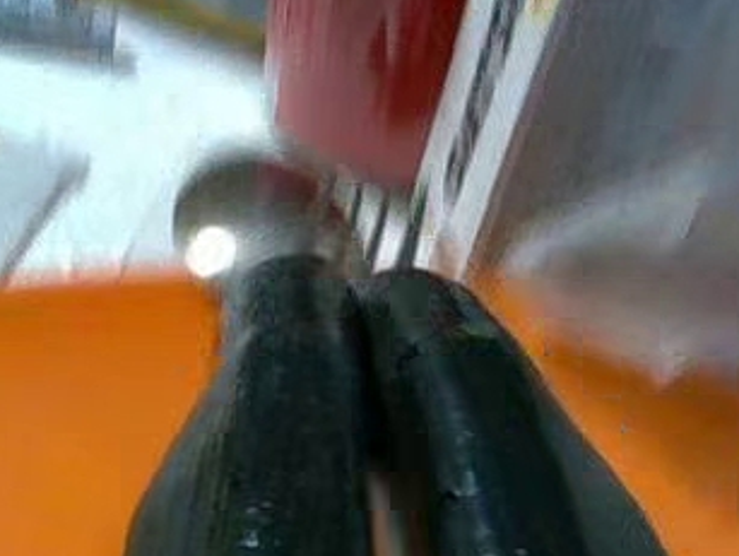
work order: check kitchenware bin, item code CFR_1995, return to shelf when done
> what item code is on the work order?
CFR_1995
> For this image, determine the depth of the spot at pixel column 239, row 215. In centimetres, please. Answer in a sentence.
The photo places the spot at pixel column 239, row 215 at a depth of 23.7 centimeters.
> What is the Euclidean distance between the surface at column 297, row 157 and the spot at pixel column 239, row 215, in centimetres? Answer in a sentence.
The actual distance between the surface at column 297, row 157 and the spot at pixel column 239, row 215 is close to 4.3 centimeters.
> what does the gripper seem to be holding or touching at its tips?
something shiny, rounded and metallic
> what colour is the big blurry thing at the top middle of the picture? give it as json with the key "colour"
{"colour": "red"}
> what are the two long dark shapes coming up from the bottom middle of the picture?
they're the two fingers of the gripper.
> Camera-to-surface at column 179, row 458 range, in centimetres? Answer in a sentence.
The z-distance from the camera to the surface at column 179, row 458 is 7.1 centimeters.
